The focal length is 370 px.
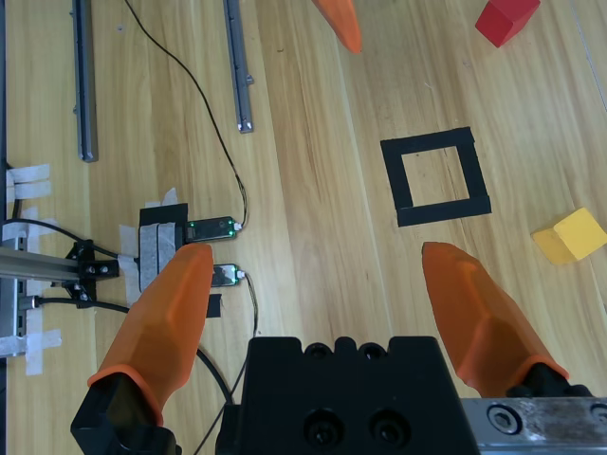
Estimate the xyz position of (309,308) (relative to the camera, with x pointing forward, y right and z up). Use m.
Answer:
(0.395, 0.007, -0.078)

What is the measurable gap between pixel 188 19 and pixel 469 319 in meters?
0.507

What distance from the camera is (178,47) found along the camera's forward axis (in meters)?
0.462

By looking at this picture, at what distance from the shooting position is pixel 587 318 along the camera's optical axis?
377 millimetres

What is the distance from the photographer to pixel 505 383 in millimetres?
100

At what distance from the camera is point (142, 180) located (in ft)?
1.419

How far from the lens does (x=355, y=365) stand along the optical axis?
0.249 feet

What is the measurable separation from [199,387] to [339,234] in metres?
0.218

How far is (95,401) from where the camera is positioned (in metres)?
0.079

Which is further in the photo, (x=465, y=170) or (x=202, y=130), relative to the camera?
(x=202, y=130)

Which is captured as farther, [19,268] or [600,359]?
[600,359]

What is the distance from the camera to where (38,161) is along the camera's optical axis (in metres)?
0.444

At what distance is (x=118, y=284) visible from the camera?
411mm

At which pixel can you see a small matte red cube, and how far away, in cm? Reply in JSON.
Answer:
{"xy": [507, 19], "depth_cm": 40.2}

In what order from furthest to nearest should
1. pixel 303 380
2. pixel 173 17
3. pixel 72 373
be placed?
pixel 173 17
pixel 72 373
pixel 303 380

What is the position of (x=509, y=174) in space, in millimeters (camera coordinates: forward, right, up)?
(409, 229, 67)

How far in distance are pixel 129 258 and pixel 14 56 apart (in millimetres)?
318

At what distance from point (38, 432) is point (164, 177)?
0.992ft
